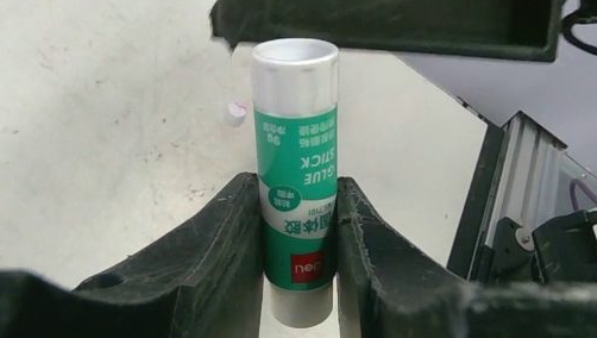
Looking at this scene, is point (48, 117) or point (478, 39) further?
point (48, 117)

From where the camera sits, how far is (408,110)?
0.681 metres

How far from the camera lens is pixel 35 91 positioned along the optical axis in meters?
0.480

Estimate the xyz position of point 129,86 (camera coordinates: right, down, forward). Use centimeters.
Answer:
(-17.2, -8.5, 52.4)

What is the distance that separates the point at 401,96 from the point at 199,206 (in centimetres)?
33.1

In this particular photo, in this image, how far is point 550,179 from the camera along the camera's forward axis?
0.727m

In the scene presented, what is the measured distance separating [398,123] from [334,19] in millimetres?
549

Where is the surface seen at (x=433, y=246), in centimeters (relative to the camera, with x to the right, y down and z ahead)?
(15.3, 8.7, 58.4)

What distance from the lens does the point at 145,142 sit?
1.643 ft

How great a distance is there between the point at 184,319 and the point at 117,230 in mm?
410

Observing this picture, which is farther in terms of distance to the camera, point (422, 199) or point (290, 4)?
point (422, 199)

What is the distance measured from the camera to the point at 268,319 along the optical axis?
1.531ft

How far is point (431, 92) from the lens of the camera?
0.719 metres

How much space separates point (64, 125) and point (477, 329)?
0.500 metres

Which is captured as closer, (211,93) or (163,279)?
(163,279)

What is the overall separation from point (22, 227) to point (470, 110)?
604 mm

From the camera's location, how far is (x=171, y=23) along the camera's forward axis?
1.926ft

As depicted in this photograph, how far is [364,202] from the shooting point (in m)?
0.117

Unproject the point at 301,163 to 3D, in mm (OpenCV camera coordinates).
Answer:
(1, -1, 117)

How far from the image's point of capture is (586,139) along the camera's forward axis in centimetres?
74.8

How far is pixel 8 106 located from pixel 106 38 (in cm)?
12.6

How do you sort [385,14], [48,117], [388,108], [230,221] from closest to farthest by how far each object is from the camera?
[230,221], [385,14], [48,117], [388,108]

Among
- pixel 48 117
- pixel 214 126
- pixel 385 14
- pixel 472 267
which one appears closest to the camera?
pixel 385 14
